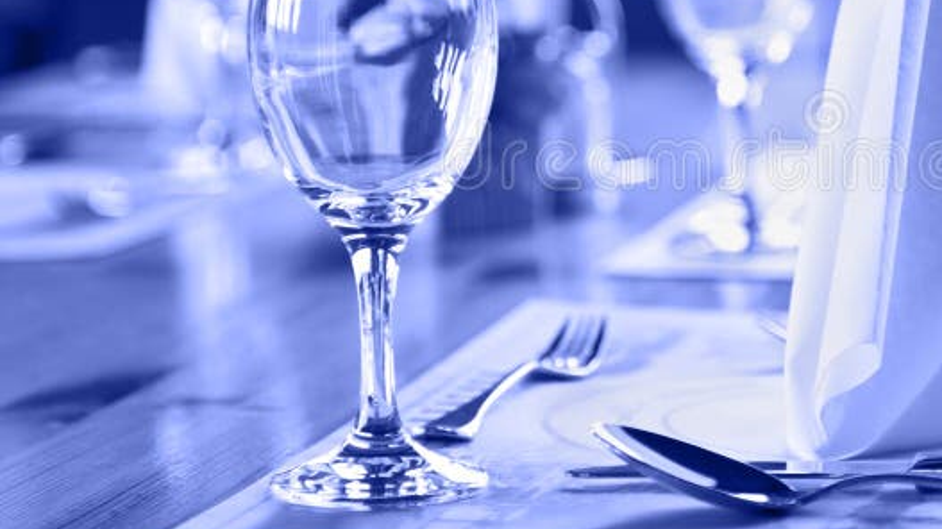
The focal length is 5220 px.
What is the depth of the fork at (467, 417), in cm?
166.1
